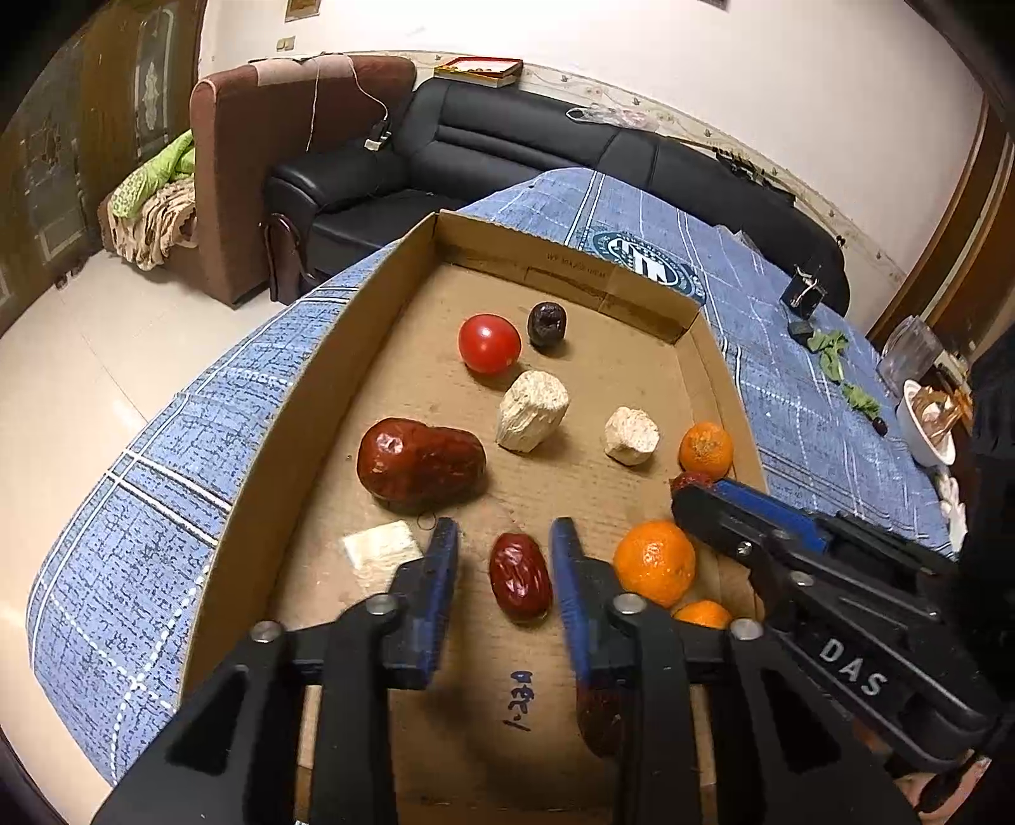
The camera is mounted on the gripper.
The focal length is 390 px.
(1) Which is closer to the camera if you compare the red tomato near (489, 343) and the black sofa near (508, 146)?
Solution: red tomato
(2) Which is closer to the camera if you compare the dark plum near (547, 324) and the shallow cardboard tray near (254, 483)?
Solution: shallow cardboard tray
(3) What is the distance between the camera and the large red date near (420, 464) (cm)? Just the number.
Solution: 13.3
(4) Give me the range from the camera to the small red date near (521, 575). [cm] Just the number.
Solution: 12.1
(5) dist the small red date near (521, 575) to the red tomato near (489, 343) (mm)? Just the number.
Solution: 107
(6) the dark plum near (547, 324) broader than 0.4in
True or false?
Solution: True.
